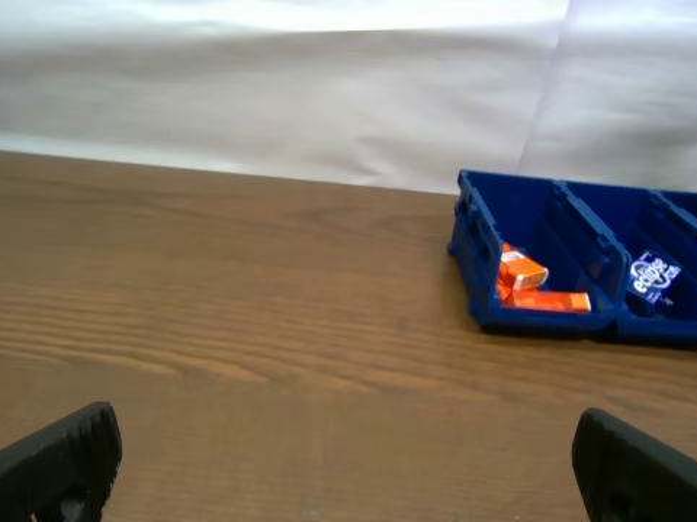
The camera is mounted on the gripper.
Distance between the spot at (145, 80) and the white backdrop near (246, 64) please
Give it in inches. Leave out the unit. 4.9
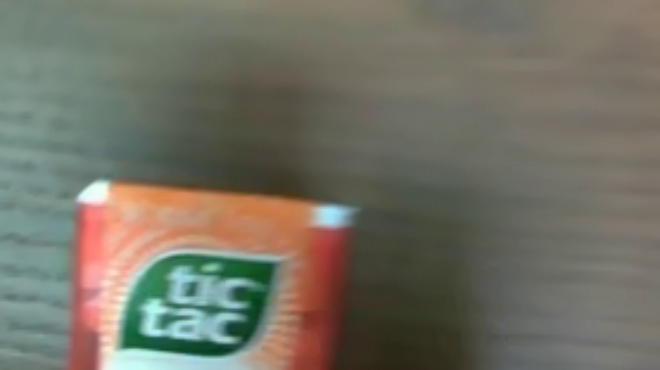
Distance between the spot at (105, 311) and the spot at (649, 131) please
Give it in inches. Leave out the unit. 3.4
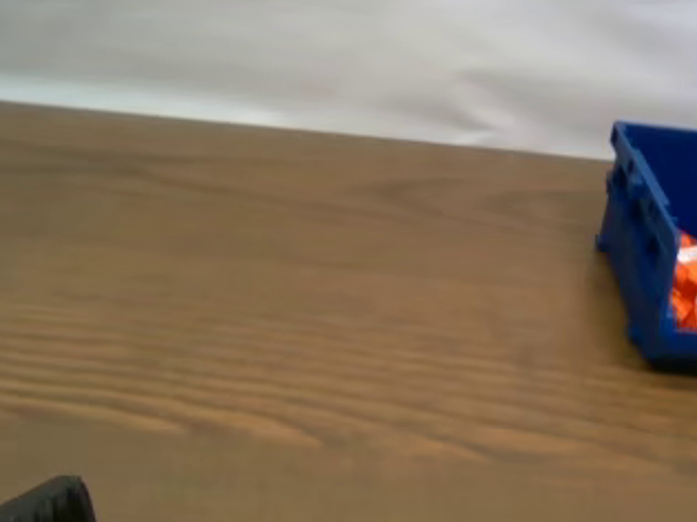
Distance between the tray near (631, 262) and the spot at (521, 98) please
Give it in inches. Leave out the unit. 8.7
